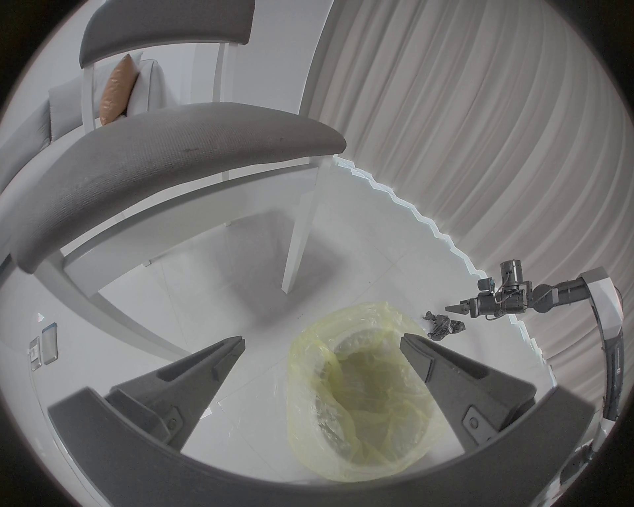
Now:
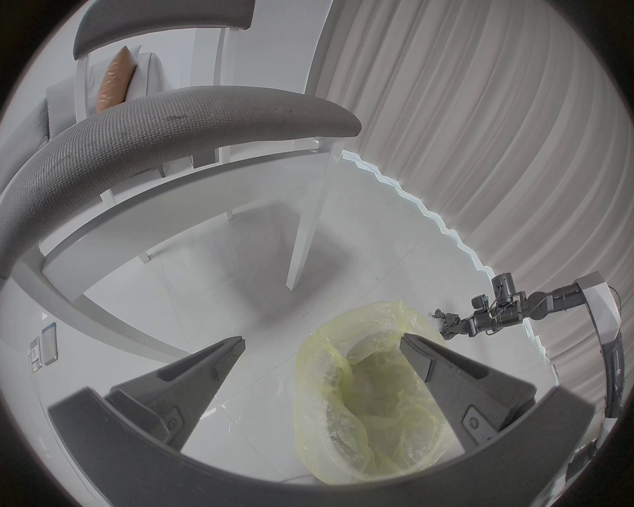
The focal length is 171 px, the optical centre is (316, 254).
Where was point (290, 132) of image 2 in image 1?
[282, 156]
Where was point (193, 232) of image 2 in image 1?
[192, 237]
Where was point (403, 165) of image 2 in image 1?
[397, 172]
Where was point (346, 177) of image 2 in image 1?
[340, 184]
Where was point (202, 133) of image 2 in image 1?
[211, 162]
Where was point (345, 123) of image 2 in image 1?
[331, 143]
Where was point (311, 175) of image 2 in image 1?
[303, 188]
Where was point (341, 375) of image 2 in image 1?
[330, 369]
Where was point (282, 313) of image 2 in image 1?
[278, 315]
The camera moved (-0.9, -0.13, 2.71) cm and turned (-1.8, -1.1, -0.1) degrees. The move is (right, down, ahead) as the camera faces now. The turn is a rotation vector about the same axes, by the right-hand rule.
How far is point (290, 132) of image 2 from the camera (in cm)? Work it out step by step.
Same point in image 1: (282, 156)
Lens distortion: too large to triangulate
Estimated depth ≈ 11.3 cm
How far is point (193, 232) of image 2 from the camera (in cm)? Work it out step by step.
Same point in image 1: (192, 237)
Lens distortion: too large to triangulate
Estimated depth ≈ 52.7 cm
